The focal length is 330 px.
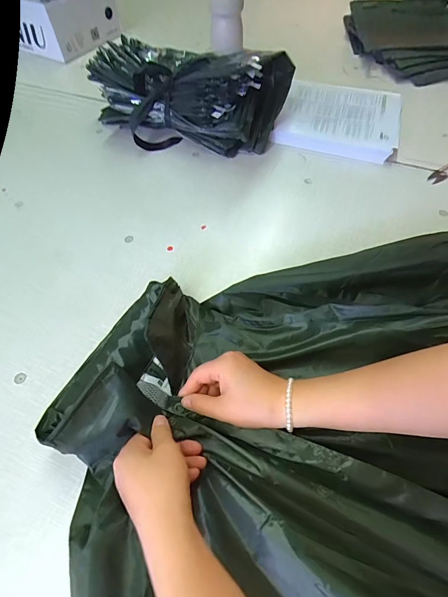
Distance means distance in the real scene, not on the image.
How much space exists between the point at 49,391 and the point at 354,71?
976 millimetres

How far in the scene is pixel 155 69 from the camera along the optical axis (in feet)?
1.99

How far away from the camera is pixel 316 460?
312mm

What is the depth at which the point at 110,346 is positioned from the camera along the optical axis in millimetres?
379

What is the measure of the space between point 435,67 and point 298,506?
98.8cm

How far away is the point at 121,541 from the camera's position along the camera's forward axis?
287 millimetres

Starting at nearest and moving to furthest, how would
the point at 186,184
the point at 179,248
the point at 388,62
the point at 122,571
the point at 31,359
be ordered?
the point at 122,571
the point at 31,359
the point at 179,248
the point at 186,184
the point at 388,62

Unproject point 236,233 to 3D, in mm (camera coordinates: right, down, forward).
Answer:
(20, -102, 526)

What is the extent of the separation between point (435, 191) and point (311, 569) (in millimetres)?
580

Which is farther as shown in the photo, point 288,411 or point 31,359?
point 31,359

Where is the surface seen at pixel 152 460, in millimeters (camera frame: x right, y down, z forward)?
(-61, 138, 284)

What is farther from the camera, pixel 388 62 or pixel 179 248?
pixel 388 62

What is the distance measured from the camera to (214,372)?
0.34 meters

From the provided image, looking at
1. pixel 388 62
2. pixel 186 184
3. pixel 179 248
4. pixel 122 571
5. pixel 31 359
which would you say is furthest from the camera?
pixel 388 62

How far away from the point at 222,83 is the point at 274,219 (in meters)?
0.26

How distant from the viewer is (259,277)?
435mm

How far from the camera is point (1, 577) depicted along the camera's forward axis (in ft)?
1.00

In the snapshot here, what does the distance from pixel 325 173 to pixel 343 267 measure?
0.26m

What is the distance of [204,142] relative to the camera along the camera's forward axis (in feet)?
2.03

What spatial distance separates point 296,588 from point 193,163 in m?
0.61

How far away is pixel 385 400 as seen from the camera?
0.29m

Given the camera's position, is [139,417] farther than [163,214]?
No

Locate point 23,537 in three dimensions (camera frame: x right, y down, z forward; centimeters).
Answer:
(-19.1, 22.7, 31.8)
